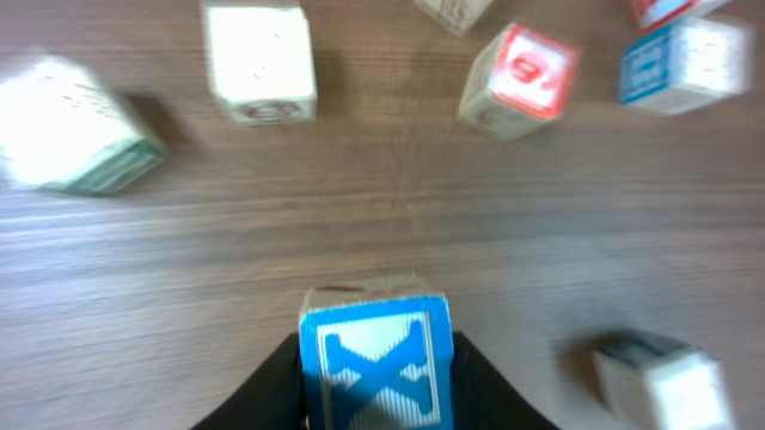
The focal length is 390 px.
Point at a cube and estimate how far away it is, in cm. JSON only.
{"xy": [521, 72], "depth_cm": 13.7}
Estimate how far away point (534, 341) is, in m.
0.17
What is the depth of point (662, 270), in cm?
18.3
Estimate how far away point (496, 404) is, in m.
0.06
